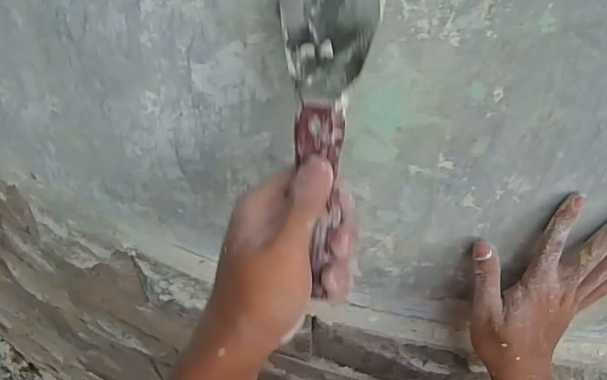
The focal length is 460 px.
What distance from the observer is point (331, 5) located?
0.227m

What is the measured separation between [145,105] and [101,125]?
71mm

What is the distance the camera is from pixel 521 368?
0.295 metres

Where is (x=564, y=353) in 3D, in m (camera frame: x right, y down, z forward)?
(0.235, 0.169, 0.370)

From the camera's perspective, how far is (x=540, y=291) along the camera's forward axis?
11.42 inches

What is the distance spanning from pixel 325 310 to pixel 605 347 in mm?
276

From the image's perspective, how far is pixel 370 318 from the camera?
414 millimetres

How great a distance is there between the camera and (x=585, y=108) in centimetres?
23.0

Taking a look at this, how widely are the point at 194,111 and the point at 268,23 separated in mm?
100

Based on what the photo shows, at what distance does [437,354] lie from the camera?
399 mm

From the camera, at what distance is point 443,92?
0.256 m

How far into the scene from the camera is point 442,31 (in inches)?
9.13

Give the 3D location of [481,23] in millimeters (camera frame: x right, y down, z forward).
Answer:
(94, -88, 221)

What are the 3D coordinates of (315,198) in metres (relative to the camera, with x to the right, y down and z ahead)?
(0.006, 0.004, 0.237)

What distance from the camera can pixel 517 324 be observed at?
0.291 meters
